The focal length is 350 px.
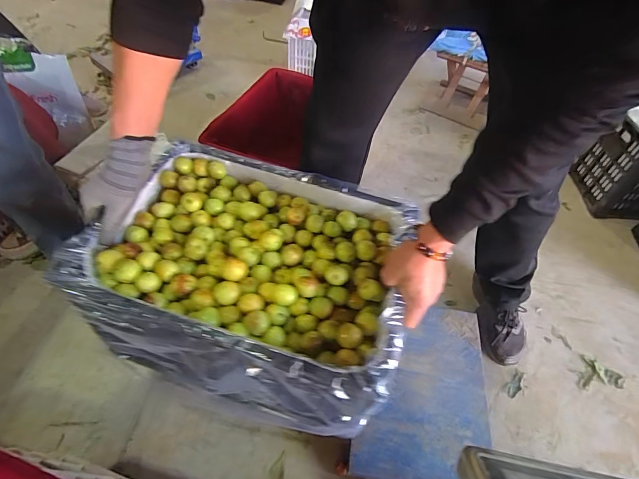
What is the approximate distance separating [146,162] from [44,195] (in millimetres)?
351

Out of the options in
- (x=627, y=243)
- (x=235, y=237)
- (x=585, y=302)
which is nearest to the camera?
(x=235, y=237)

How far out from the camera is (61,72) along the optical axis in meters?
1.059

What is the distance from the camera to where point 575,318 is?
1007 mm

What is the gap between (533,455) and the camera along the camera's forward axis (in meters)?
0.800

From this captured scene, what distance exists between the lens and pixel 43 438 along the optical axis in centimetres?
76.6

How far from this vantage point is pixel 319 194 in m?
0.666

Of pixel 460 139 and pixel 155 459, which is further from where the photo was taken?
pixel 460 139

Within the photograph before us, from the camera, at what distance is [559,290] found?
108.6 cm

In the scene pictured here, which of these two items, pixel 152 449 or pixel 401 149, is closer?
pixel 152 449

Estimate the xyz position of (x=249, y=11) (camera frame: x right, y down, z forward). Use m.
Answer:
(-0.403, -1.319, 2.047)

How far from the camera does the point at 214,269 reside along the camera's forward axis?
0.548 metres

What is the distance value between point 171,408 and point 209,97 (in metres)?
1.319

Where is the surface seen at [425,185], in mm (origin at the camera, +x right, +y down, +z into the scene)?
(388, -199, 1295)

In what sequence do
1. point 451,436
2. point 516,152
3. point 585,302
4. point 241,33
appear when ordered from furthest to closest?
point 241,33
point 585,302
point 451,436
point 516,152

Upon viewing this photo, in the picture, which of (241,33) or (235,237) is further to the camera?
(241,33)

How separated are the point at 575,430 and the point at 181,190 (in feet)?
3.415

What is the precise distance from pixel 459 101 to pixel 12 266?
1.792 meters

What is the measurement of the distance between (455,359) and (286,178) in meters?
0.584

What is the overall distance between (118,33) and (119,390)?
0.755 metres

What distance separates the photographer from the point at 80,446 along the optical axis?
755mm

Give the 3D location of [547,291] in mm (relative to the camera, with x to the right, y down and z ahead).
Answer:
(709, 163, 1097)

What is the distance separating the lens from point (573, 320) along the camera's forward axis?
3.287 feet
